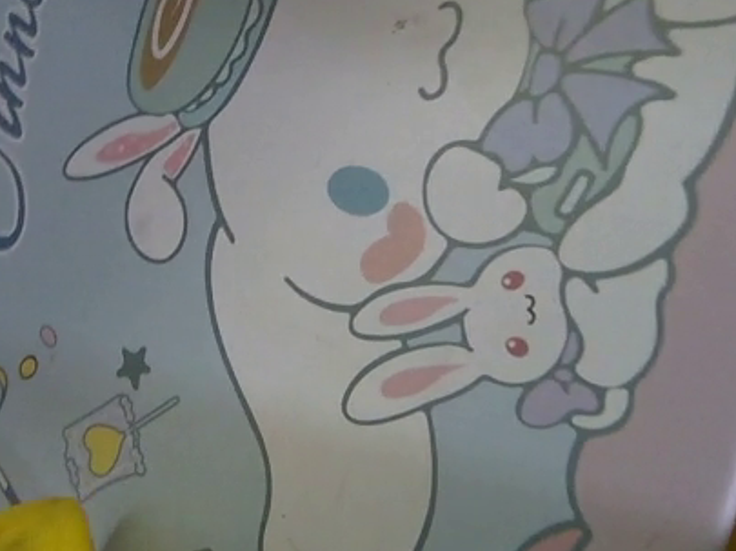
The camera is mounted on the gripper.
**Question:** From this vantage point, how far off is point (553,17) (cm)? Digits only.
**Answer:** 7.9

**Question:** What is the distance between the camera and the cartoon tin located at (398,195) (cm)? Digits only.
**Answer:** 8.6

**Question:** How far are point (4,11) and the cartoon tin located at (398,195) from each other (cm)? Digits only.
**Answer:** 7.7

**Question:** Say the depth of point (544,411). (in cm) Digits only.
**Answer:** 7.7

